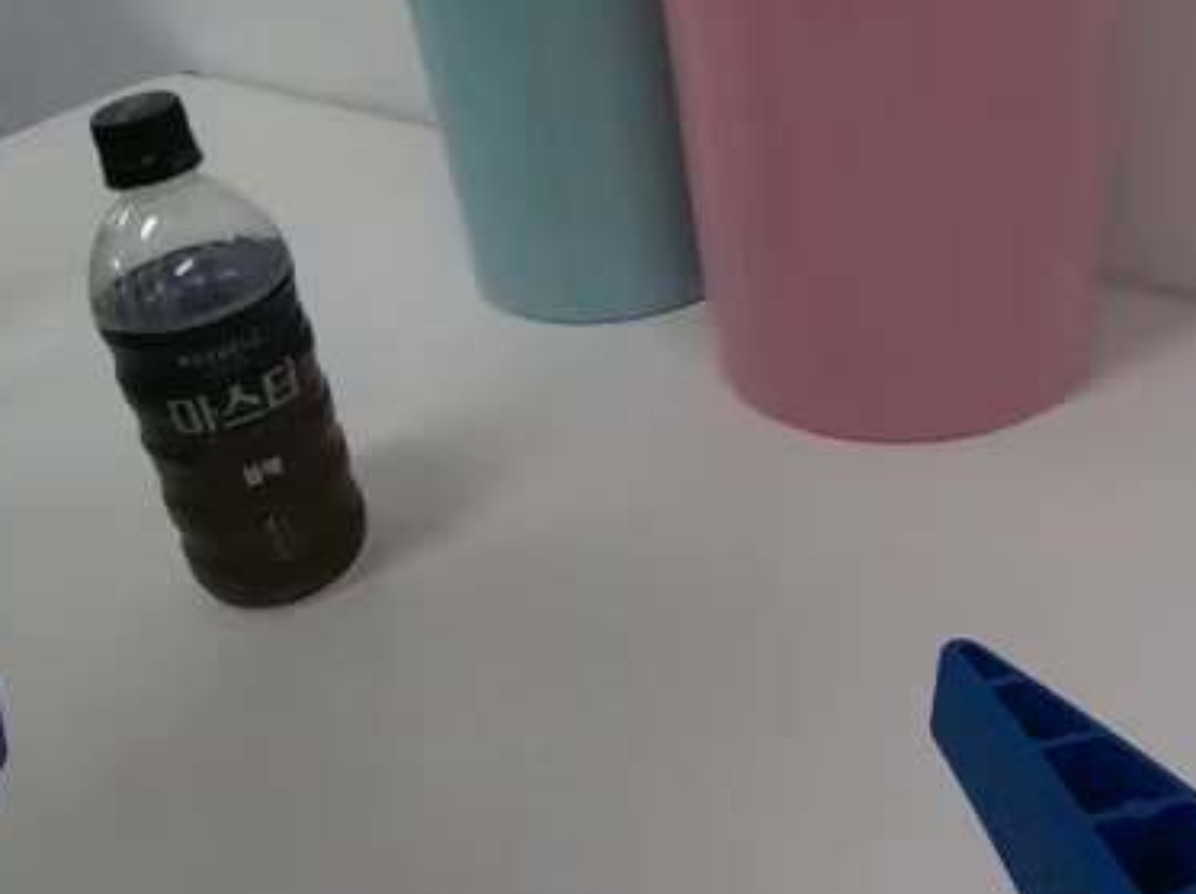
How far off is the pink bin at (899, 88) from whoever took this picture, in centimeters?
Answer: That's 40.4 cm.
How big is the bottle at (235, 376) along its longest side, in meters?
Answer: 0.186 m end to end.
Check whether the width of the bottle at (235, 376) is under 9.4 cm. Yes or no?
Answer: yes
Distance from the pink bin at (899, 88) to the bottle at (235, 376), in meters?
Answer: My estimate is 0.233 m.
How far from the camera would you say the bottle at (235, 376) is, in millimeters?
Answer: The camera is 409 mm from the bottle at (235, 376).
